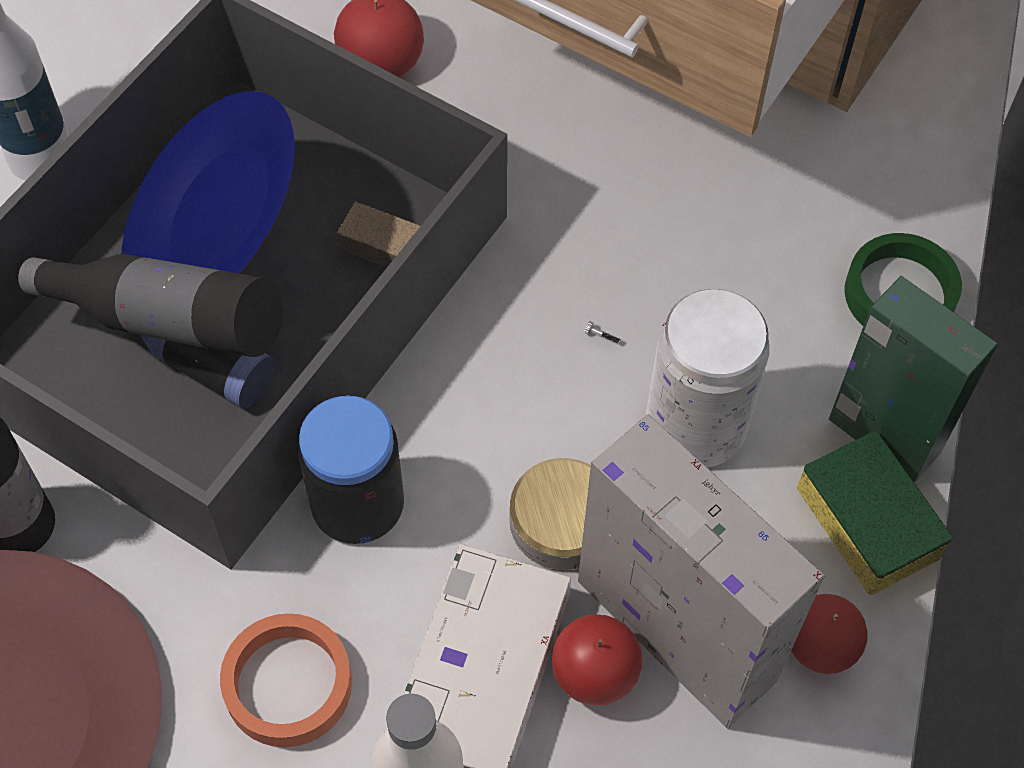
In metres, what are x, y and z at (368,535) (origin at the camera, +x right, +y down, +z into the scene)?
(-0.112, 0.119, 1.297)

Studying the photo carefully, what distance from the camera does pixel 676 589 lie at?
1.140 meters

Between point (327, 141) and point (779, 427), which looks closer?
point (779, 427)

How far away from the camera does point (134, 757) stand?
3.979 ft

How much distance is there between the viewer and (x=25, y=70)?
1.366m

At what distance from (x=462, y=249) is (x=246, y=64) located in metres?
0.282

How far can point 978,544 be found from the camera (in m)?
1.574

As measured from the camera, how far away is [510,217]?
1466mm

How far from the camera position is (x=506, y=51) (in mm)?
1558

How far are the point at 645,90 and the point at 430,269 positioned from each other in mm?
315

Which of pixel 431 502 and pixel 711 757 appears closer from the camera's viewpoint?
pixel 711 757

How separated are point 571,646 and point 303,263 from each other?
17.11 inches

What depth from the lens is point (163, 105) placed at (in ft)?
4.739

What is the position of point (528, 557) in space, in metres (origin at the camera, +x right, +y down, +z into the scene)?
(0.013, 0.136, 1.303)

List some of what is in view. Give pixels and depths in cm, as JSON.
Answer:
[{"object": "jar", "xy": [351, 469], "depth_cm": 121.1}, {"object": "bolt", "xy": [600, 332], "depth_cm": 140.0}]

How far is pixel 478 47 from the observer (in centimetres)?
156.0

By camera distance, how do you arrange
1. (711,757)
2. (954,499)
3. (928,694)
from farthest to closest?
(954,499) > (928,694) > (711,757)

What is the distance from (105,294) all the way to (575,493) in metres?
0.395
